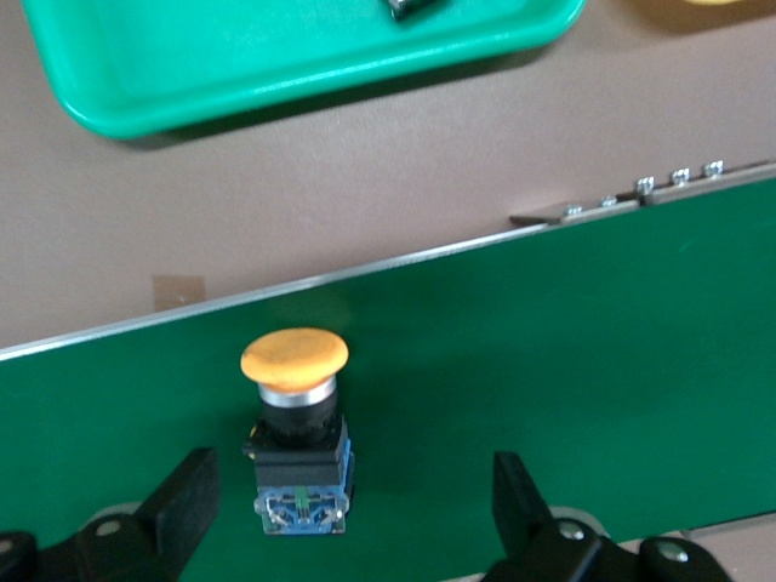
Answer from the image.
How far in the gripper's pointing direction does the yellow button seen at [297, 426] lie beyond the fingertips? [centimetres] Approximately 0.9 centimetres.
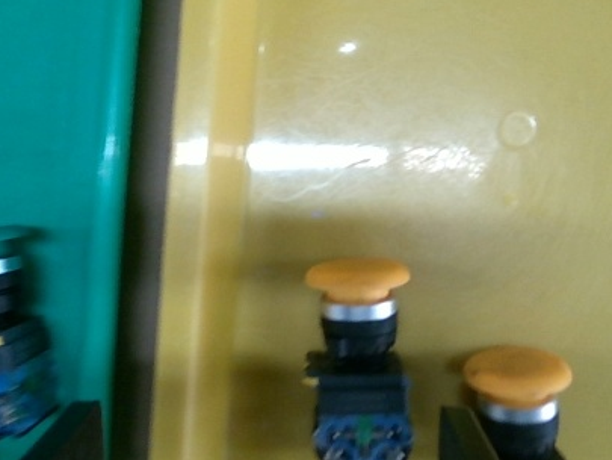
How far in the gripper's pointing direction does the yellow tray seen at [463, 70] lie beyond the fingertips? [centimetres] Approximately 8.6 centimetres.
